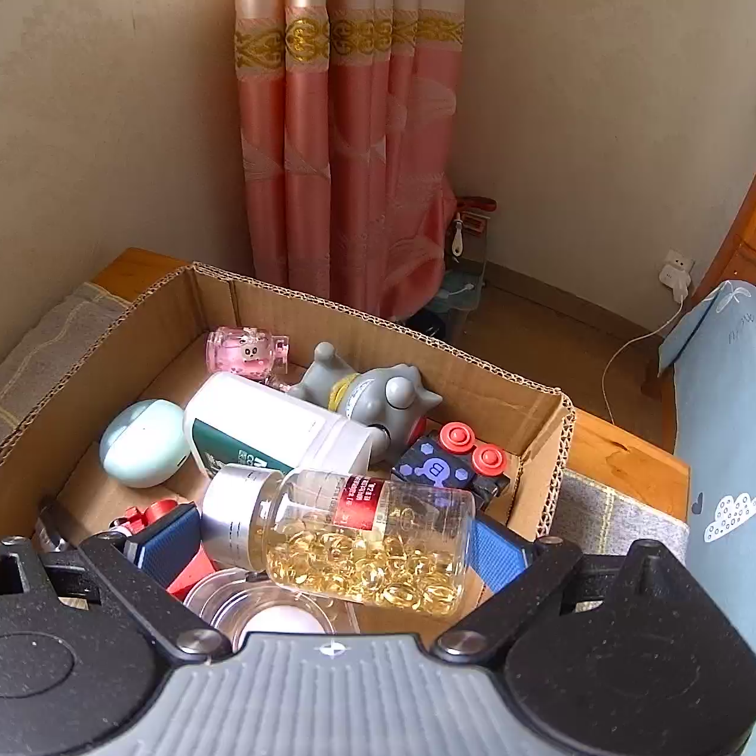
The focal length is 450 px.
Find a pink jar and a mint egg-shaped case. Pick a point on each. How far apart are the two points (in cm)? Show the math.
Pink jar: pixel (245, 353), depth: about 26.8 cm
Mint egg-shaped case: pixel (143, 442), depth: about 22.8 cm
Difference across the image: about 7.3 cm
Depth difference = 26.8 - 22.8 = 4.0 cm
Total distance = sqrt(difference across the image^2 + depth difference^2) = sqrt(7.3^2 + 4.0^2) = 8.3 cm
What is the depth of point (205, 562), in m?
0.190
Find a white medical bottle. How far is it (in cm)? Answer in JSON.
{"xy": [274, 433], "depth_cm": 19.2}
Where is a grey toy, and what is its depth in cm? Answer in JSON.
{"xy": [371, 395], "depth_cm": 22.7}
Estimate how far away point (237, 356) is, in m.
0.268
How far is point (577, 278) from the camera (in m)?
1.084
